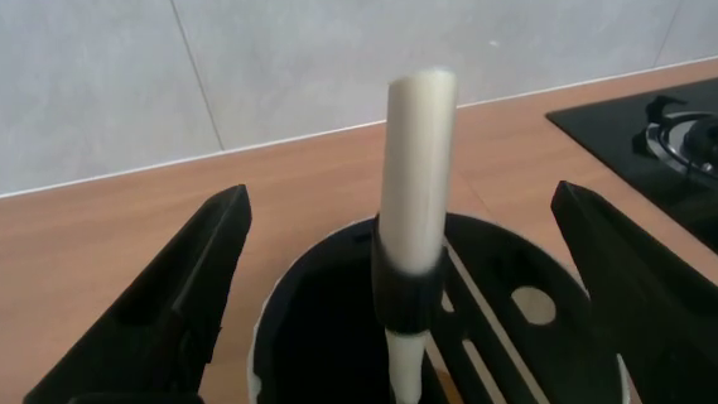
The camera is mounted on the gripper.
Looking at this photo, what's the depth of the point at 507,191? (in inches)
21.4
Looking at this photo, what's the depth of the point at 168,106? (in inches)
23.5
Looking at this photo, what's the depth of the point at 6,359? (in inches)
15.0
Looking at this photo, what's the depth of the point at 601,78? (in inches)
31.1
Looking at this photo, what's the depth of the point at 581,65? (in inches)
29.8
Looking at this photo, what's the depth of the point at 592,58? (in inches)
29.7
